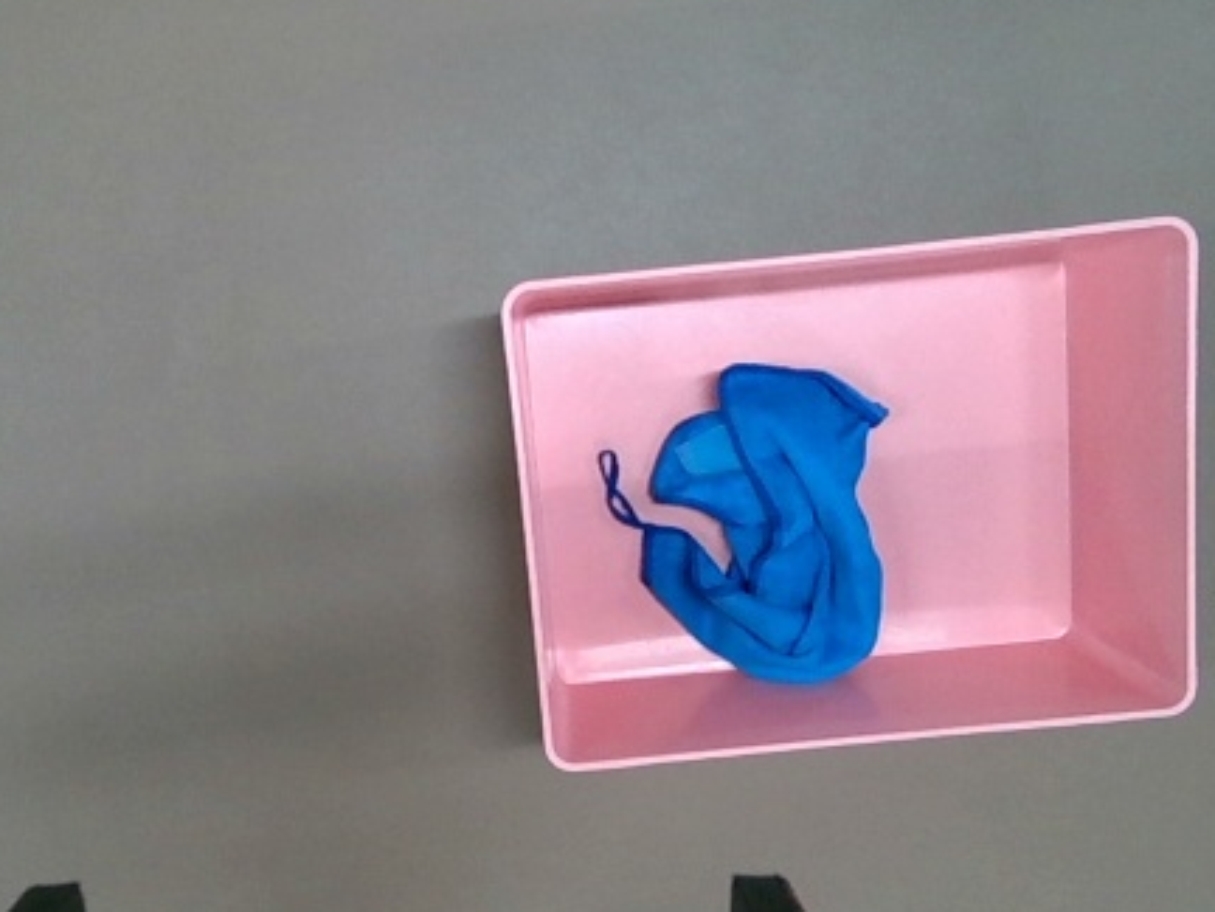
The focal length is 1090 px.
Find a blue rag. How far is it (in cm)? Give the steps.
Position in the image: (772, 463)
Edges: (736, 667), (746, 363)
Apparent size = sqrt((746 - 736)**2 + (667 - 363)**2) = 304 px
Real size ~ 17.0 cm
Depth = focal length * real size / apparent size = 1090 * 17.0 / 304 = 61.0 cm
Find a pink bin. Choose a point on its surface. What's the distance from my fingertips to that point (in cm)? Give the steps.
Where the fingertips would meet: pixel (410, 899), depth ~ 16.4 cm
Pink bin: pixel (1027, 482), depth ~ 61.5 cm
Forward = object depth - fingertip depth = 61.5 - 16.4 = 45.1 cm
Right of the fingertips ~ 32.1 cm
Down from the fingertips ~ -7.1 cm
Total distance = sqrt(forward**2 + right**2 + down**2) = sqrt(45.1**2 + 32.1**2 + (-7.1)**2) = 55.8 cm
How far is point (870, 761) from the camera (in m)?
0.648
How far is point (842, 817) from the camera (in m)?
0.654
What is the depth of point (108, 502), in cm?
63.3
